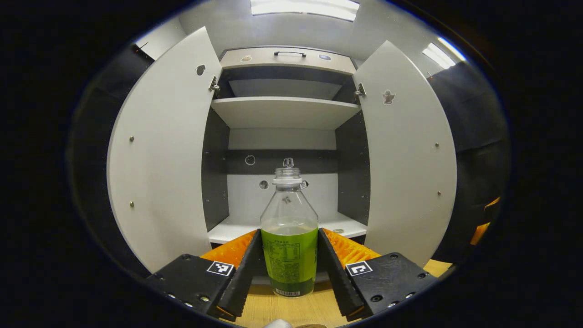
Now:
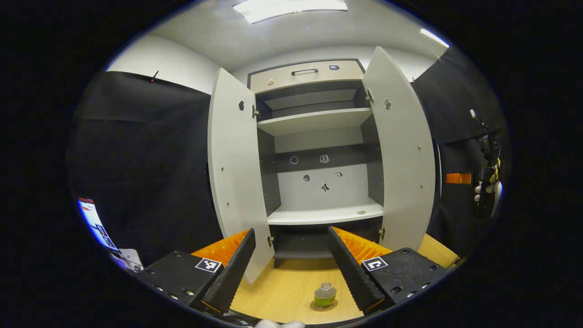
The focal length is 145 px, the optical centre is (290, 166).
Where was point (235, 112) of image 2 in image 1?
[189, 76]
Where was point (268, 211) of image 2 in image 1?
[208, 223]
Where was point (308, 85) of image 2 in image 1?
[290, 69]
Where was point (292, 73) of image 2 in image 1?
[276, 53]
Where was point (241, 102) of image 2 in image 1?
[202, 66]
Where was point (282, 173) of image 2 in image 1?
[233, 175]
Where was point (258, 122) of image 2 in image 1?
[215, 99]
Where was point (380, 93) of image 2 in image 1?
[377, 87]
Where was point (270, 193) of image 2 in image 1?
[214, 199]
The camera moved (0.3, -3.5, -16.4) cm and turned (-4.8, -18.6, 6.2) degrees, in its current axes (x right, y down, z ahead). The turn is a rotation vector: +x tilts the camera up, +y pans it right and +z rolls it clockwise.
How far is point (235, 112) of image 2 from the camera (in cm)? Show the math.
In image 1: (189, 76)
Lens distortion: too large to triangulate
Estimated depth: about 40.3 cm
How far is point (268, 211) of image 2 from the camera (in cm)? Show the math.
In image 1: (208, 223)
Lens distortion: too large to triangulate
Estimated depth: about 59.6 cm
